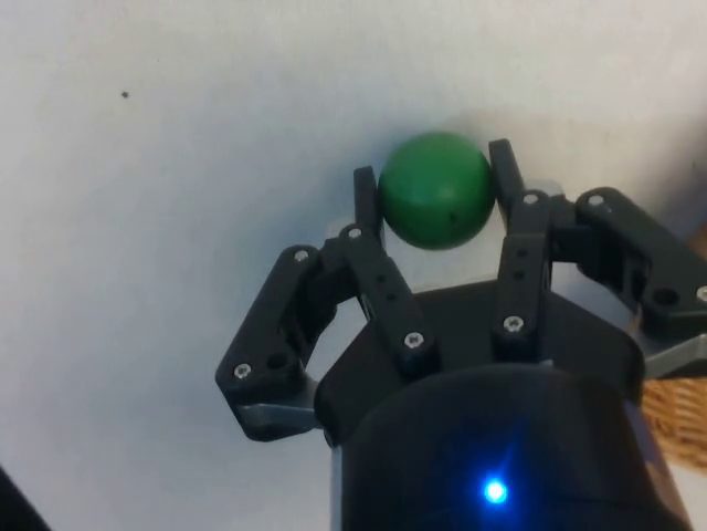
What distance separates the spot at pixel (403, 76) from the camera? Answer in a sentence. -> Along the camera's viewing axis, the spot at pixel (403, 76) is 10.1 inches out.
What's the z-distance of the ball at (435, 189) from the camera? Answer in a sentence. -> From the lens, the ball at (435, 189) is about 8.3 inches away.
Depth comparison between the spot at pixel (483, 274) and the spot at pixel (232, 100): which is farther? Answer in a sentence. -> Between the spot at pixel (483, 274) and the spot at pixel (232, 100), the object deeper in the scene is the spot at pixel (483, 274).
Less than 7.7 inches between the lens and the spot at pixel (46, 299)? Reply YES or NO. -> NO.
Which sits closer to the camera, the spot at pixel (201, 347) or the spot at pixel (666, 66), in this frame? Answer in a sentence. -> Of the spot at pixel (201, 347) and the spot at pixel (666, 66), nearest the camera position is the spot at pixel (666, 66).
